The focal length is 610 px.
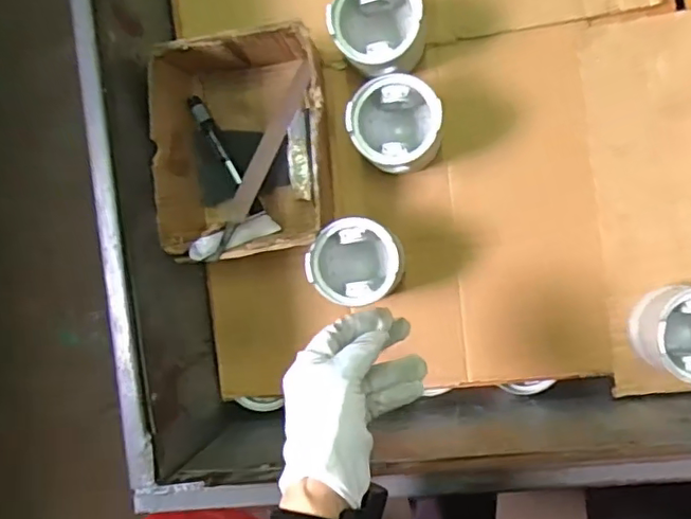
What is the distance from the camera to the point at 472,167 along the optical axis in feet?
2.108

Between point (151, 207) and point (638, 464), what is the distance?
48.3cm

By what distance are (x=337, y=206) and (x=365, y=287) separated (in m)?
0.110

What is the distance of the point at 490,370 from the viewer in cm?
64.2

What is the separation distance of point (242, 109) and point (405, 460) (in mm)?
414

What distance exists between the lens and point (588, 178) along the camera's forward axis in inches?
24.31

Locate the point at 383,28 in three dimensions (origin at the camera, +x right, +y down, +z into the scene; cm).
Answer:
(3.9, -23.6, 62.4)

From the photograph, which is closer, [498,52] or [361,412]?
[361,412]

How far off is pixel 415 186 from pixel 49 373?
1.373 meters

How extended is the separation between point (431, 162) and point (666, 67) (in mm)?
244

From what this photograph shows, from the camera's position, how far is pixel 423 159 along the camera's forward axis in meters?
0.615

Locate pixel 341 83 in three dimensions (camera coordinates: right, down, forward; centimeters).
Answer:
(-0.5, -19.1, 66.4)

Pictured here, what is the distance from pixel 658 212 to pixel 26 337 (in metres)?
1.562

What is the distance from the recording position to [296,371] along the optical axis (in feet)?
1.436

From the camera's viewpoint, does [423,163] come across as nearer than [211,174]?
Yes

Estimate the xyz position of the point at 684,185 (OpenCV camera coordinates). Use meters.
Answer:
(0.335, -0.073, 0.604)

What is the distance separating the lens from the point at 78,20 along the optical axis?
539 millimetres

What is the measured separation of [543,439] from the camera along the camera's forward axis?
1.707 feet

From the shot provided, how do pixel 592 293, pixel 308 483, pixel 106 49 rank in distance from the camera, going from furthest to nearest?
1. pixel 592 293
2. pixel 106 49
3. pixel 308 483

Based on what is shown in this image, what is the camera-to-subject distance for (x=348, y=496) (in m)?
0.388

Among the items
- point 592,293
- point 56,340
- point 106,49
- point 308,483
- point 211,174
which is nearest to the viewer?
point 308,483

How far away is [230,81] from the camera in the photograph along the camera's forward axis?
69.2 cm

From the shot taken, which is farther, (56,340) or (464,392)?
(56,340)
